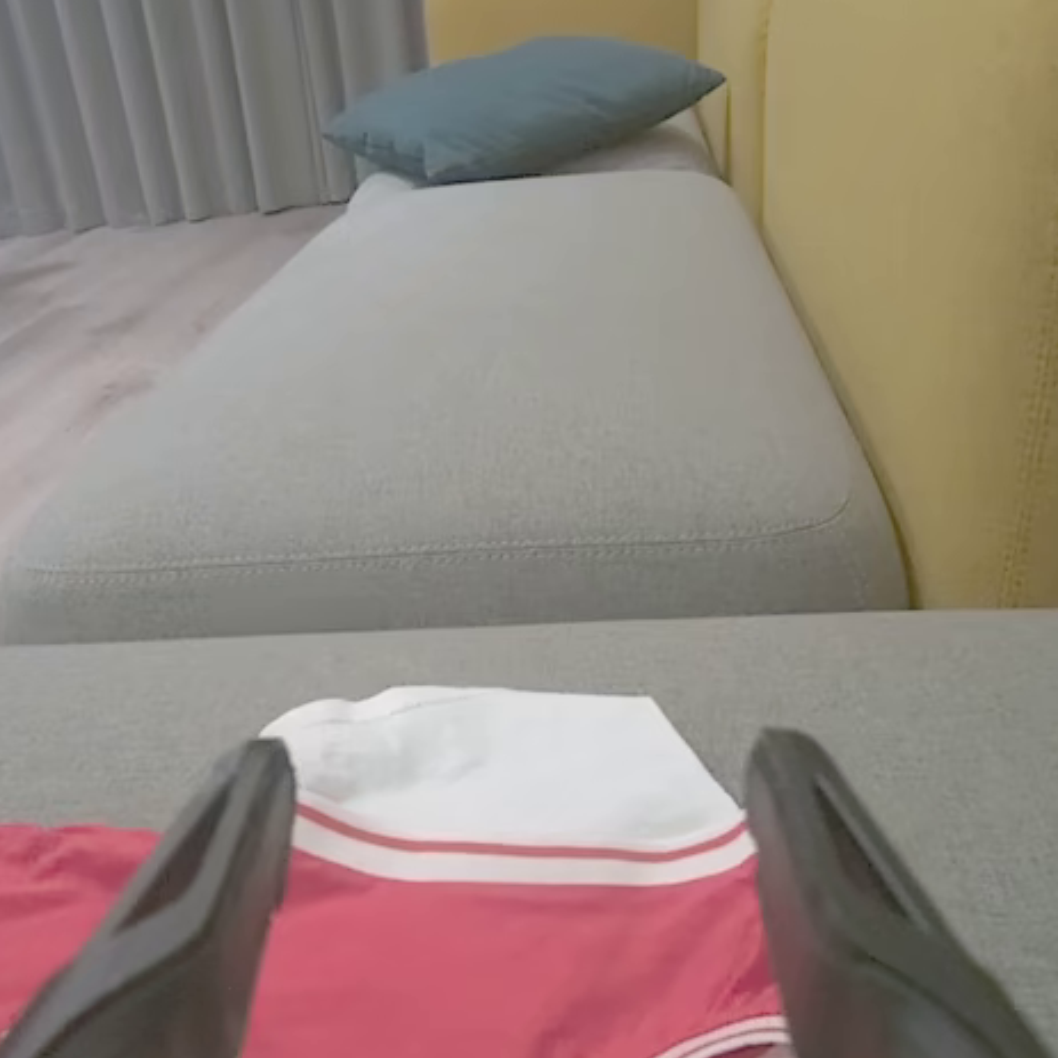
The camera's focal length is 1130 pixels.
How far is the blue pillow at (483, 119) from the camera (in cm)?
169.5
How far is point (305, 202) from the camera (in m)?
3.650
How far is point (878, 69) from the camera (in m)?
0.750
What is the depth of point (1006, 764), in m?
0.357
